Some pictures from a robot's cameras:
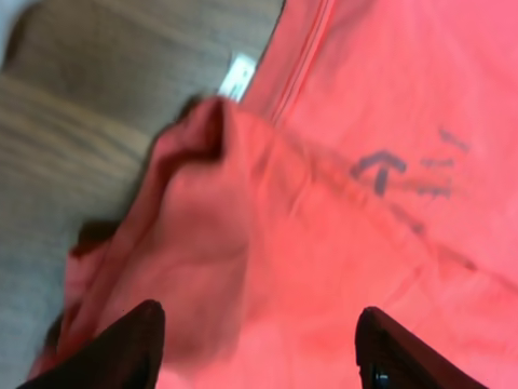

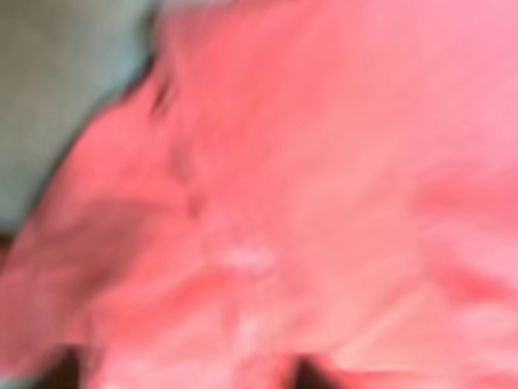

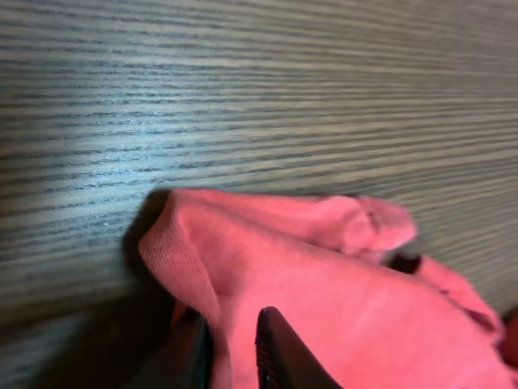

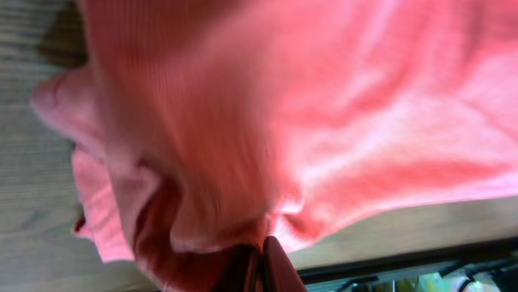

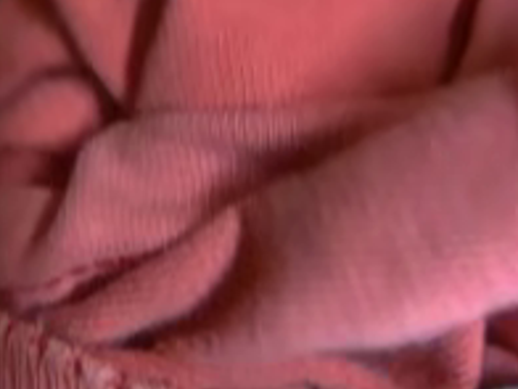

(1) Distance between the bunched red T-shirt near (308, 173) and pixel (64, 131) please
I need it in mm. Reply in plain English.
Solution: Measured point to point, the bunched red T-shirt near (308, 173) and pixel (64, 131) are 25 mm apart.
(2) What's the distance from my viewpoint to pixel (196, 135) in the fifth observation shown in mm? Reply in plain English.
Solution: The photo places pixel (196, 135) in the fifth observation shown at a depth of 88 mm.
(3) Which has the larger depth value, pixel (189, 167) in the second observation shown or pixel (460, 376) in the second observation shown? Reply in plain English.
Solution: Of the two, pixel (189, 167) in the second observation shown and pixel (460, 376) in the second observation shown, the farther is pixel (460, 376) in the second observation shown.
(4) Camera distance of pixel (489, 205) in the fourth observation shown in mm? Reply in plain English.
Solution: Seen from the camera, pixel (489, 205) in the fourth observation shown lies at a depth of 292 mm.
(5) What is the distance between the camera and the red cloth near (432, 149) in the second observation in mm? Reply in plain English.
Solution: Looking through the camera, the red cloth near (432, 149) in the second observation is about 220 mm away.
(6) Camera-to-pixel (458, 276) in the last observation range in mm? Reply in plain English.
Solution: The depth at pixel (458, 276) in the last observation is 89 mm.
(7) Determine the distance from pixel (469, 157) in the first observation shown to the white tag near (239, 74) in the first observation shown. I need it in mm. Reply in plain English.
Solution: Pixel (469, 157) in the first observation shown and the white tag near (239, 74) in the first observation shown are 148 mm apart.
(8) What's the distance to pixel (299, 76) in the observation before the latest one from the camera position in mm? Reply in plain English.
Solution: The photo places pixel (299, 76) in the observation before the latest one at a depth of 109 mm.
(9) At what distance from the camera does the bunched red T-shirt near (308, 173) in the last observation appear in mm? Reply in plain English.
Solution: The camera's distance to the bunched red T-shirt near (308, 173) in the last observation comes out to 89 mm.
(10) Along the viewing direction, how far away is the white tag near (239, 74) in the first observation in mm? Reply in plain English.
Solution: The white tag near (239, 74) in the first observation has a depth from the camera of 161 mm.
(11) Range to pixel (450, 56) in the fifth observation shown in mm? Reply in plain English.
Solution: The camera is separated from pixel (450, 56) in the fifth observation shown by 99 mm.
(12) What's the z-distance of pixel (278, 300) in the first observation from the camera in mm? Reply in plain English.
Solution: Relative to the camera, pixel (278, 300) in the first observation sits at a depth of 188 mm.
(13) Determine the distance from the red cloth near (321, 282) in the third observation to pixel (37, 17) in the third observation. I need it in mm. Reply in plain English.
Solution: As the crow flies, the red cloth near (321, 282) in the third observation to pixel (37, 17) in the third observation is 115 mm.
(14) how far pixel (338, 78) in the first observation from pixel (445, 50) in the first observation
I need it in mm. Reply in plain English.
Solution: The distance from pixel (338, 78) in the first observation to pixel (445, 50) in the first observation is 66 mm.
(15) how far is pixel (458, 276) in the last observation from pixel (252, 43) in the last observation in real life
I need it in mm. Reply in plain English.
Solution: The distance from pixel (252, 43) in the last observation to pixel (458, 276) in the last observation is 31 mm.
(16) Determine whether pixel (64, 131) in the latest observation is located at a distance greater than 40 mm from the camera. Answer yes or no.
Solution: yes
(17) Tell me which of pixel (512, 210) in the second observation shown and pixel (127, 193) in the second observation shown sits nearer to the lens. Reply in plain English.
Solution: Between pixel (512, 210) in the second observation shown and pixel (127, 193) in the second observation shown, the lens is nearest to pixel (127, 193) in the second observation shown.
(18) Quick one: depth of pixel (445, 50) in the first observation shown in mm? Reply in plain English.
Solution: Judging by eye, pixel (445, 50) in the first observation shown is 188 mm from the camera.
